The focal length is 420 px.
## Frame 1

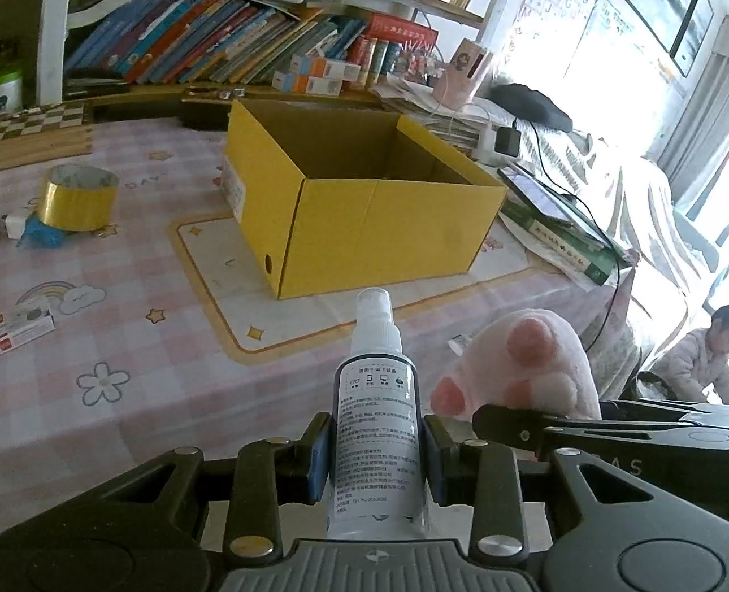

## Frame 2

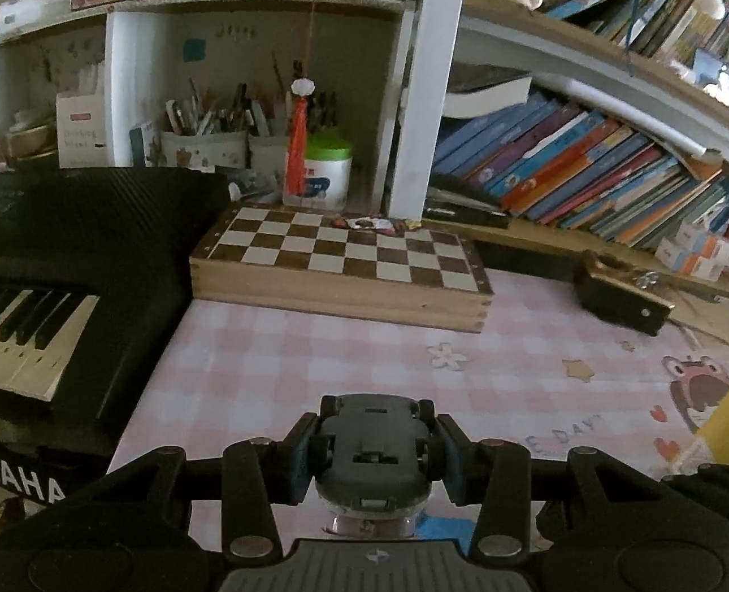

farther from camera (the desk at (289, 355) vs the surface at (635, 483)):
The desk at (289, 355).
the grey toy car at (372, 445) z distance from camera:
5.0 in.
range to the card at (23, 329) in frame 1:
9.8 in.
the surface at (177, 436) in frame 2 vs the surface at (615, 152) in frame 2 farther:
The surface at (615, 152) in frame 2.
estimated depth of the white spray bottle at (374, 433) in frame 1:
4.8 in.
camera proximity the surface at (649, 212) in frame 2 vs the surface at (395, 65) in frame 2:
The surface at (395, 65) in frame 2.
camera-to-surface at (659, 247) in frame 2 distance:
23.5 in.
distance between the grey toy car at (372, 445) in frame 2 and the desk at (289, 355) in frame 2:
9.1 in.
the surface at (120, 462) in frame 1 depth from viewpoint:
10.2 in.
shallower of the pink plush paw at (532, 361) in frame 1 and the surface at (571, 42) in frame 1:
The pink plush paw at (532, 361) in frame 1.
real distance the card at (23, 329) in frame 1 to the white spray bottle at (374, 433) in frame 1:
11.7 in.
